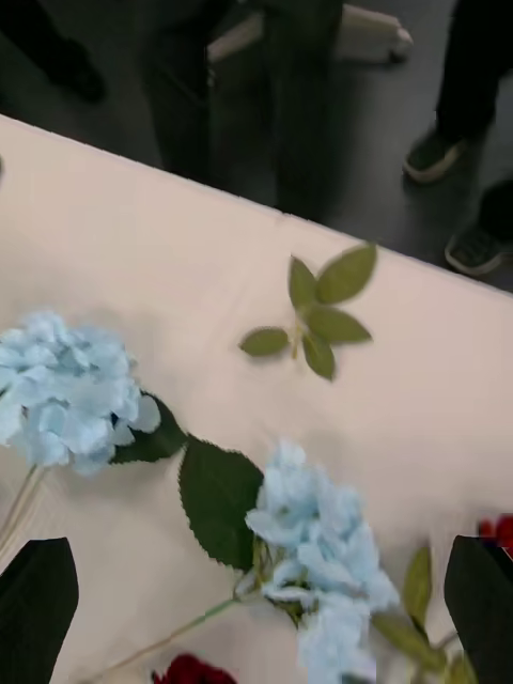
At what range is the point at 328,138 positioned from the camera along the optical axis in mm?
1346

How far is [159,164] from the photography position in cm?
142.4

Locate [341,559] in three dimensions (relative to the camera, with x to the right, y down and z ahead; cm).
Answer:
(5.8, 13.8, 26.6)

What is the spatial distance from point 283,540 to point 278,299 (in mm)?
232

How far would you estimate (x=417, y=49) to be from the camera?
4.464ft

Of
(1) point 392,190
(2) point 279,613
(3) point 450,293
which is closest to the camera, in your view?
(2) point 279,613

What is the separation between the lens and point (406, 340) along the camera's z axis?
1.249 ft

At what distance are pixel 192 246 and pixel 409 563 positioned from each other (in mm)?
359

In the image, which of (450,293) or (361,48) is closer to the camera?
(450,293)

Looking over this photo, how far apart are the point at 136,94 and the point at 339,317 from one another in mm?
1541

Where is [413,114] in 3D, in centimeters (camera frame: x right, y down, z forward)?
(50.9, -72.0, 130.9)

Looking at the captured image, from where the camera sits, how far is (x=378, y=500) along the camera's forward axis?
35.0 centimetres

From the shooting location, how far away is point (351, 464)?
0.362 meters

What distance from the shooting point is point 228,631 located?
34.6 centimetres

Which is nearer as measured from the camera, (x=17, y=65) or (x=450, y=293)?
(x=450, y=293)

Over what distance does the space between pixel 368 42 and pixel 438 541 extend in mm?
1608

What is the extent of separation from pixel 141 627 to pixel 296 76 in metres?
1.054

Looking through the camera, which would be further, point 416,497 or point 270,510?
point 416,497

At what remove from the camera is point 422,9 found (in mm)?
1395

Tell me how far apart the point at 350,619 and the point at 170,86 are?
1132 millimetres

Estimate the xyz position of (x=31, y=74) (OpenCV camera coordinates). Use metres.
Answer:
(-0.884, -1.085, 1.672)

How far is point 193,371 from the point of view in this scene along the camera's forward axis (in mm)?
414

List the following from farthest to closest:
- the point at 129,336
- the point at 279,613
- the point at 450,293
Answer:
the point at 129,336
the point at 450,293
the point at 279,613
